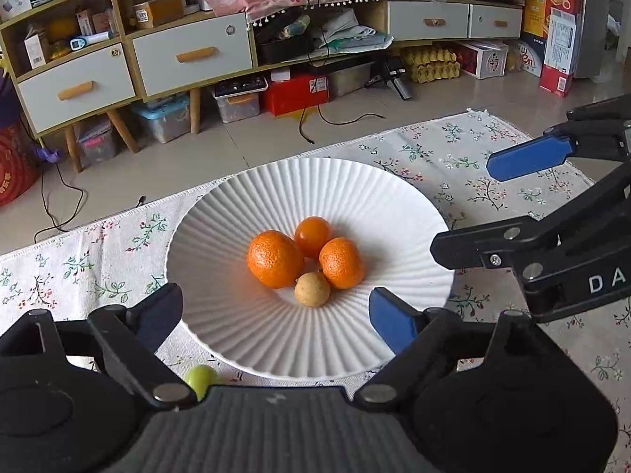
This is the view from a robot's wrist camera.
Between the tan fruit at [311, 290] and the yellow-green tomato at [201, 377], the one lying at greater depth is the tan fruit.
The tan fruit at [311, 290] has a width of 1.0 inches.
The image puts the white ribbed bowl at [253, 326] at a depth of 8.6 inches.
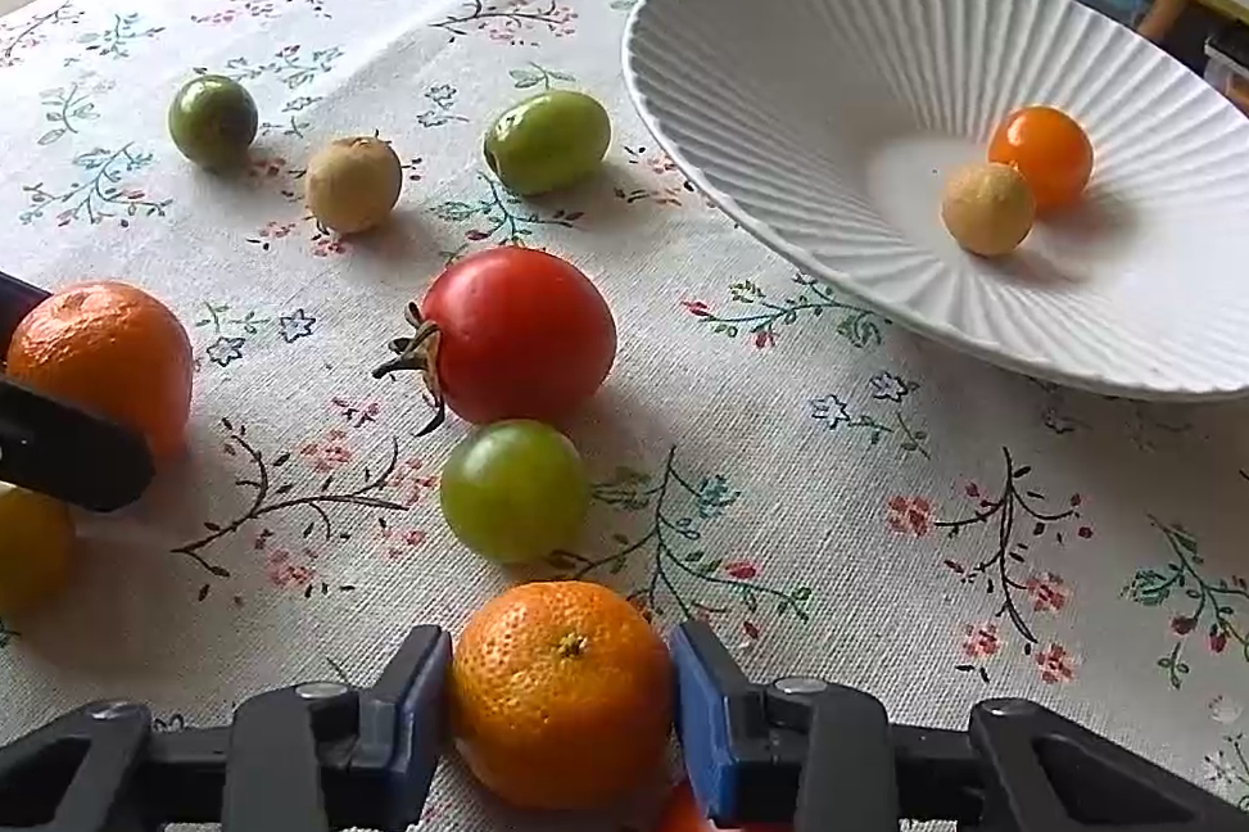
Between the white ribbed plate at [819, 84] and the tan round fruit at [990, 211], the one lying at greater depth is the white ribbed plate.
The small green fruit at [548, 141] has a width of 1.3 inches.
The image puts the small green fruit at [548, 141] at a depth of 9.6 inches.
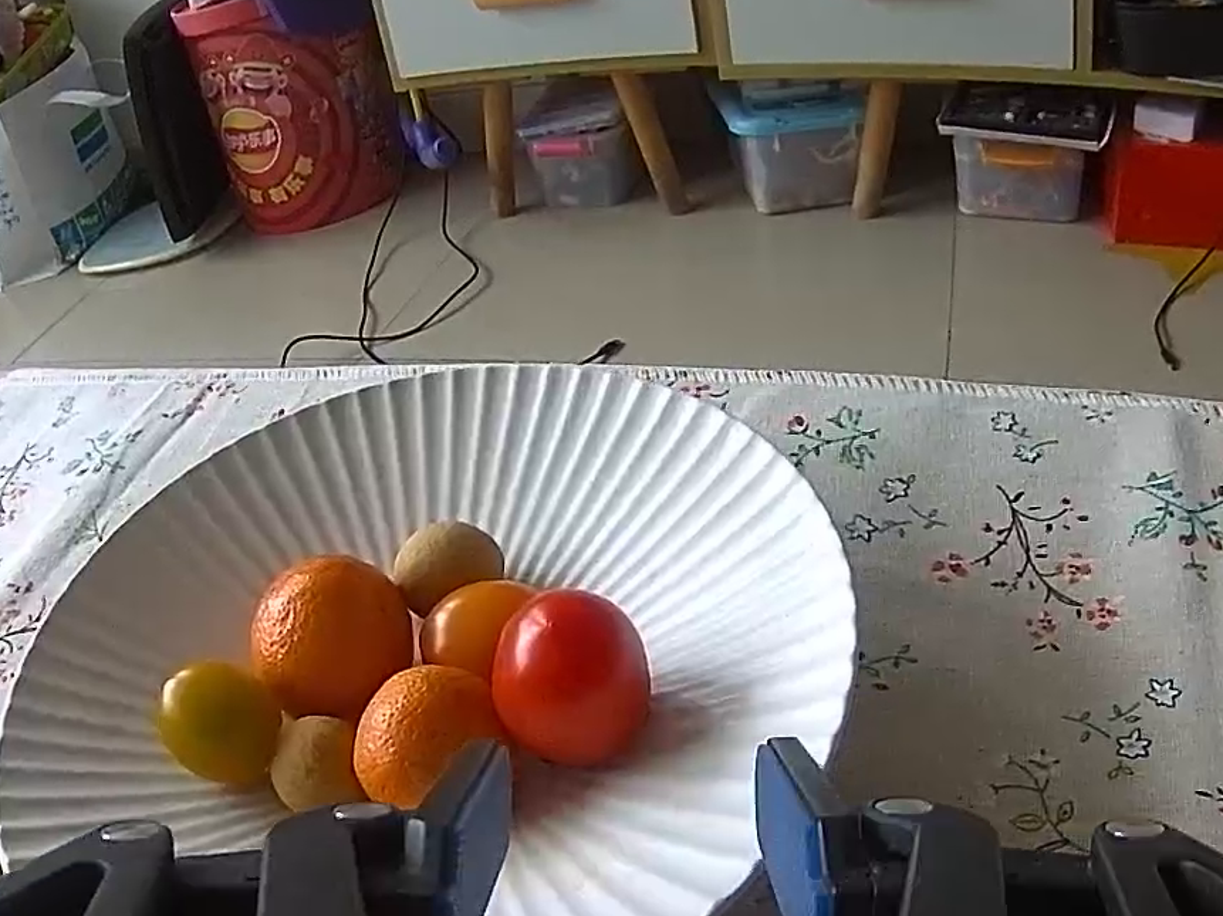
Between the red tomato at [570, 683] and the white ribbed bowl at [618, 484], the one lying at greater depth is the white ribbed bowl.
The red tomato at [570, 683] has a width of 1.3 inches.
